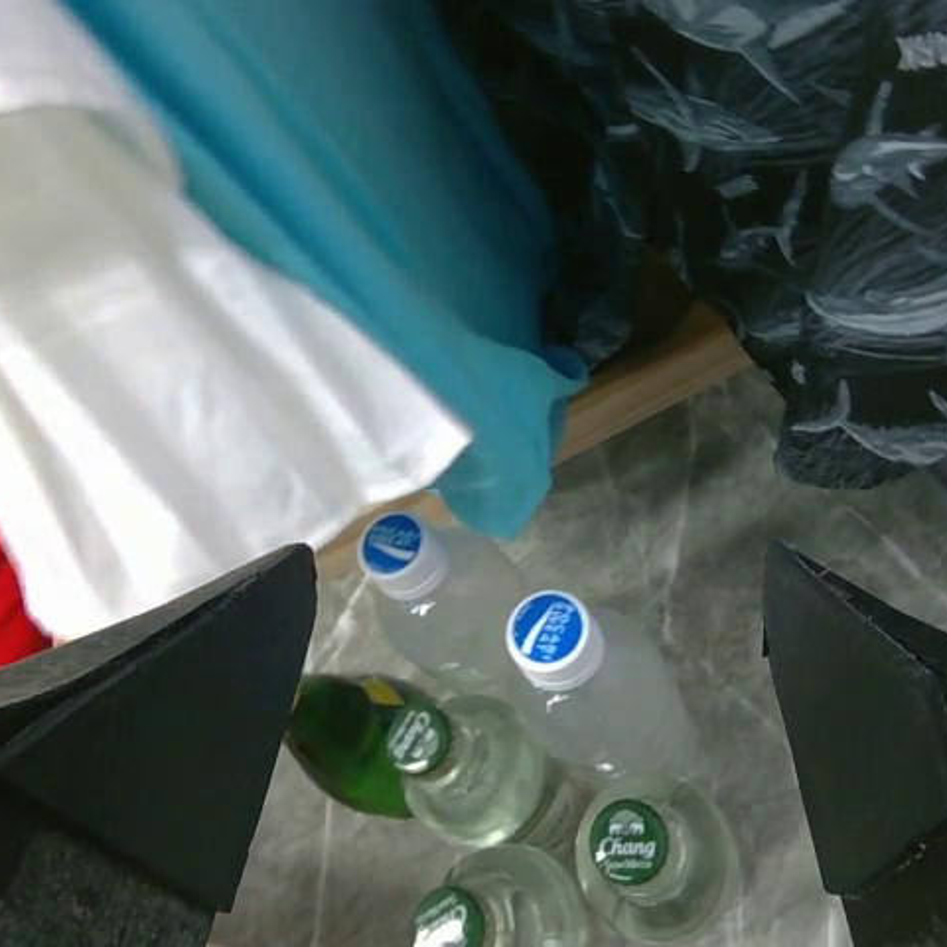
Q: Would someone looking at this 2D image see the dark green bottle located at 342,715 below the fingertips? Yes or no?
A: Yes.
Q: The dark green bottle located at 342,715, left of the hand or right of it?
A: Confirmed: left.
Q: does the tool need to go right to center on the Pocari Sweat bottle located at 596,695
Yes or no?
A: Yes
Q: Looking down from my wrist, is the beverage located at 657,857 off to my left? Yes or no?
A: No
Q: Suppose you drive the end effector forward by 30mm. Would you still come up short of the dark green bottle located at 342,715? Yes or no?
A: Yes
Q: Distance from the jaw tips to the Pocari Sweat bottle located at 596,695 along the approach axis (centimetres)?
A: 3.6cm ahead.
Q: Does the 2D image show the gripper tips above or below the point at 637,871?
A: The gripper tips appear above the point at 637,871 in the 2D image.
